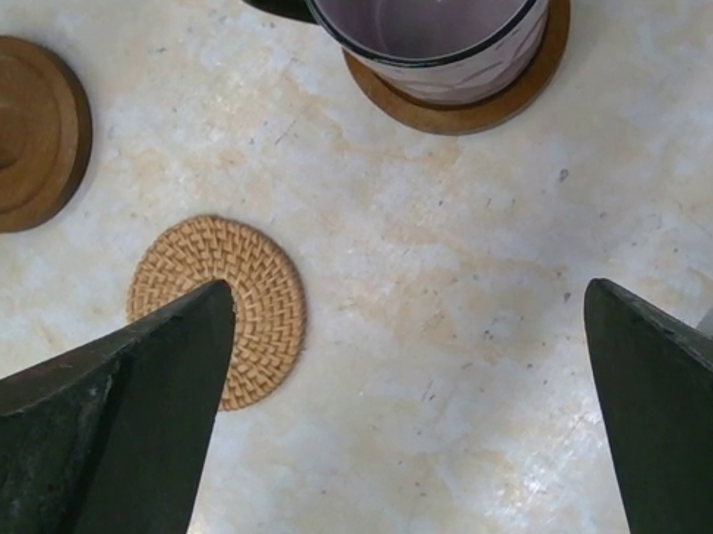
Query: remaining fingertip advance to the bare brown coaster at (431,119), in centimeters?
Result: 14.3 cm
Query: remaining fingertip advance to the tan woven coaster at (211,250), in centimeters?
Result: 11.1 cm
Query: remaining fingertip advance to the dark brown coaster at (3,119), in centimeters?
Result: 18.1 cm
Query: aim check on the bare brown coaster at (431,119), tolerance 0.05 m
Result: No
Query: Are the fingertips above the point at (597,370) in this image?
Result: Yes
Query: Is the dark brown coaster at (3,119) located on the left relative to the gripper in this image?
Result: Yes
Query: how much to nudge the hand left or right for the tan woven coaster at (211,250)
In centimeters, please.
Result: 10.5 cm left
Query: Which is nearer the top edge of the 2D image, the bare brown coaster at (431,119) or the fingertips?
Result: The bare brown coaster at (431,119)
